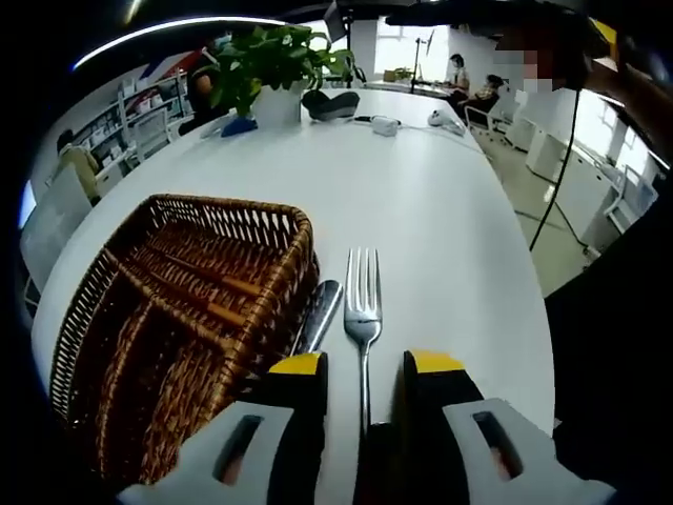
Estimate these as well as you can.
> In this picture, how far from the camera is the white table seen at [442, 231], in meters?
0.212 m
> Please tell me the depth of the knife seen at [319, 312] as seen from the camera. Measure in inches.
5.8 in
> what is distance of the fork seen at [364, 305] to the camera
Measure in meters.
0.155 m
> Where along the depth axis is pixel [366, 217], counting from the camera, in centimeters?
22.3 cm
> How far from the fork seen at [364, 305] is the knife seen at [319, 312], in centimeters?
3.2 cm
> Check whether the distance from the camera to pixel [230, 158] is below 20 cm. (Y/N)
N
